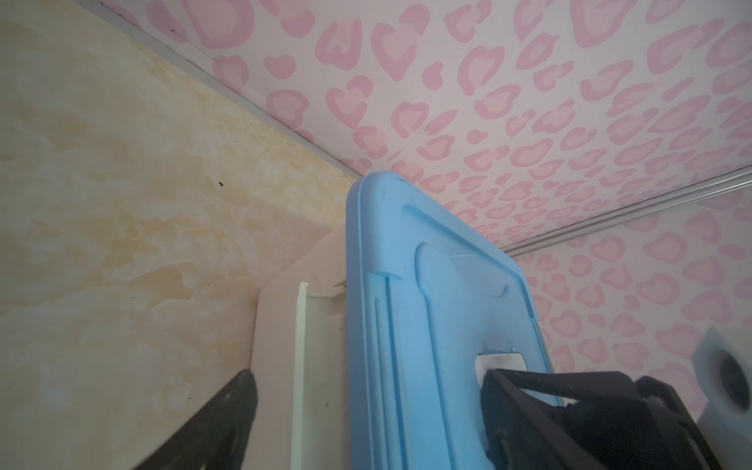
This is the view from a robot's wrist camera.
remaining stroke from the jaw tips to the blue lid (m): 0.07
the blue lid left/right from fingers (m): right: 0.05
